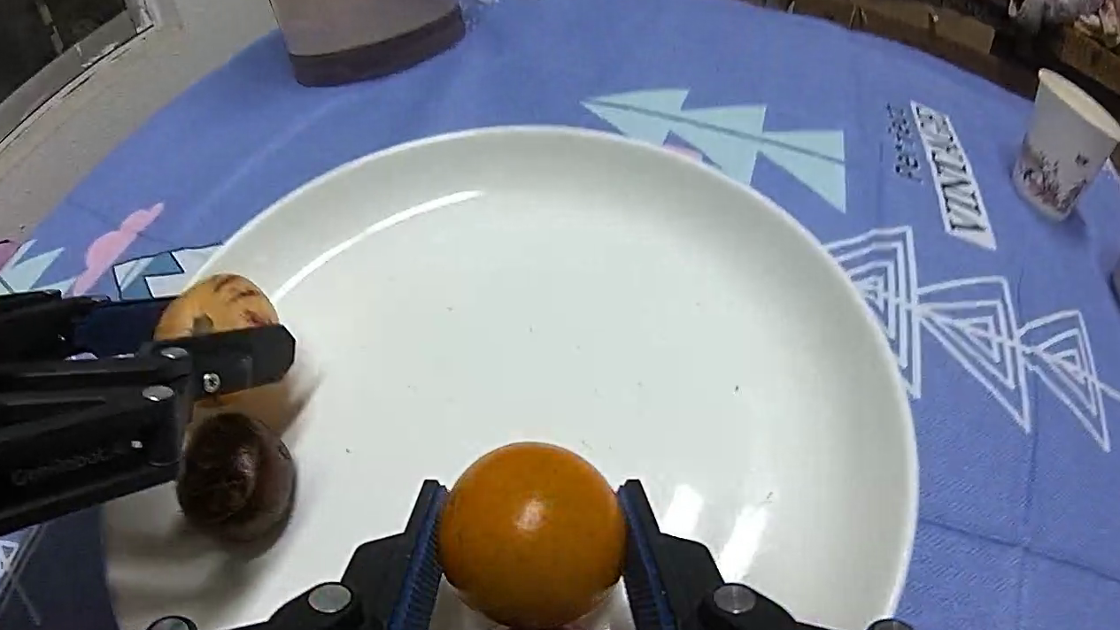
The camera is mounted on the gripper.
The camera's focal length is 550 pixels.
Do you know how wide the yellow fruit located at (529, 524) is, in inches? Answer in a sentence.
The estimated width of the yellow fruit located at (529, 524) is 1.4 inches.
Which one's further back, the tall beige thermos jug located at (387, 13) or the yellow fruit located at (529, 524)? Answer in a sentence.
Ranking the tall beige thermos jug located at (387, 13) and the yellow fruit located at (529, 524) by depth, the farther comes out as the tall beige thermos jug.
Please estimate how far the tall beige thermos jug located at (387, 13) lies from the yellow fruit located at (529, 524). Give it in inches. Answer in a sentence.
The distance from the tall beige thermos jug located at (387, 13) to the yellow fruit located at (529, 524) is 15.5 inches.
